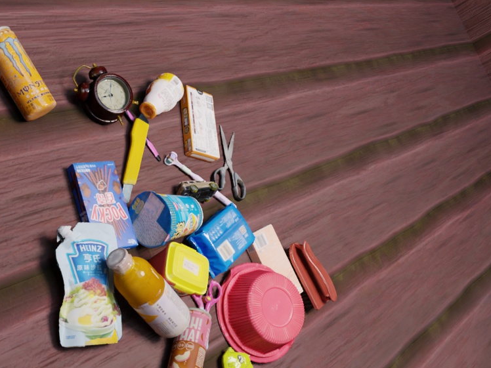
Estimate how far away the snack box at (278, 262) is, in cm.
124.0
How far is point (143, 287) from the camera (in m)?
0.923
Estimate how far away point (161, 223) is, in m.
1.013
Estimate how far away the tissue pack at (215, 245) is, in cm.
115.2
